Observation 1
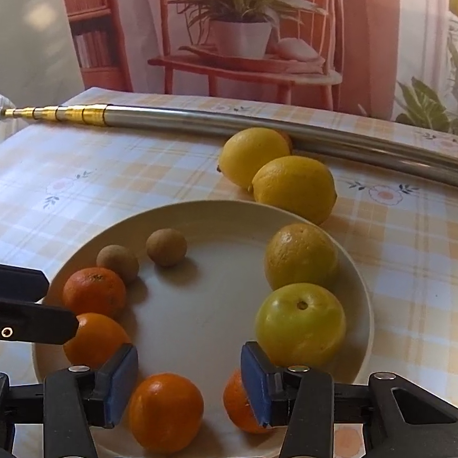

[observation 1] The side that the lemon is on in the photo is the right.
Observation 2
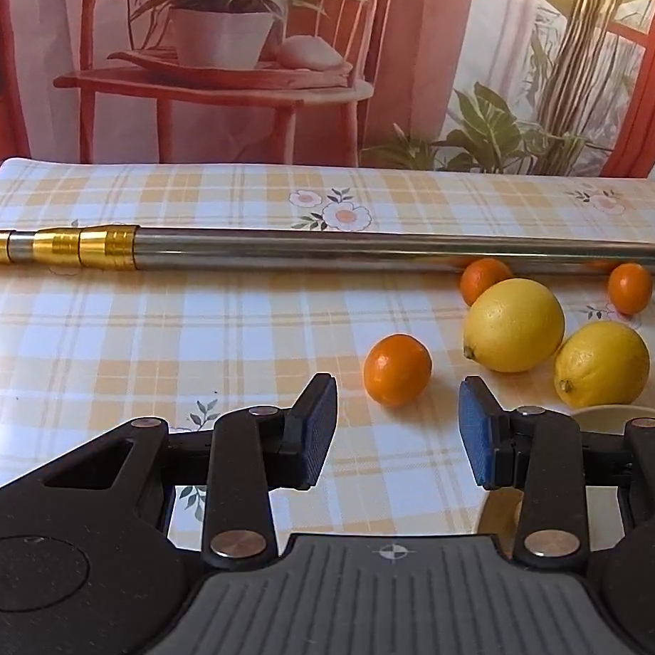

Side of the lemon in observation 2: right.
